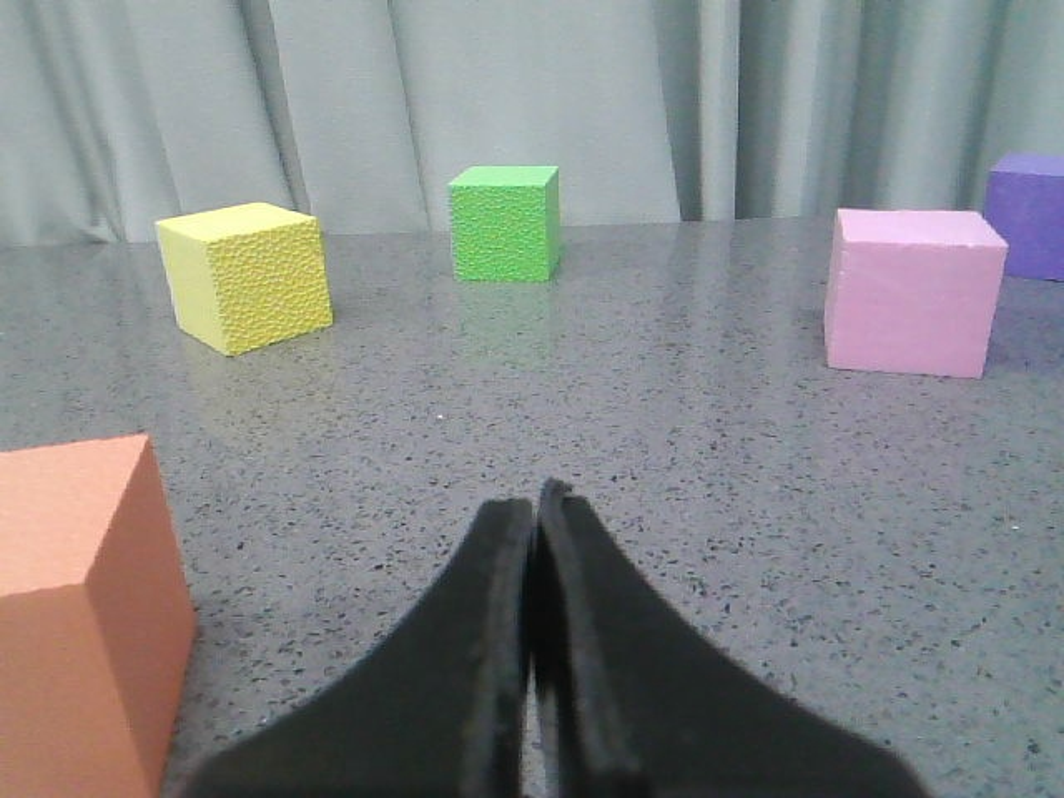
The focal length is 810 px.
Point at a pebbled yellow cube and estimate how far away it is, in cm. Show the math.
Pixel: (248, 275)
Edges: (170, 292), (324, 263)
Size in pixels = √((324 − 170)² + (292 − 263)²) = 157 px
Actual size ≈ 8.3 cm
Distance = focal length × actual size / size in pixels = 810 × 8.3 / 157 = 42.8 cm
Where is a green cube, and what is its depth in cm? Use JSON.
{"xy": [504, 221], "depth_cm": 49.2}
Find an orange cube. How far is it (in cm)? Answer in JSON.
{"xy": [75, 617], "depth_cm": 15.4}
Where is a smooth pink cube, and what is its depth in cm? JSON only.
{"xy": [913, 291], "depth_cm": 34.7}
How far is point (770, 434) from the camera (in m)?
0.32
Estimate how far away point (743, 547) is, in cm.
25.2
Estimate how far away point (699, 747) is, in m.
0.06
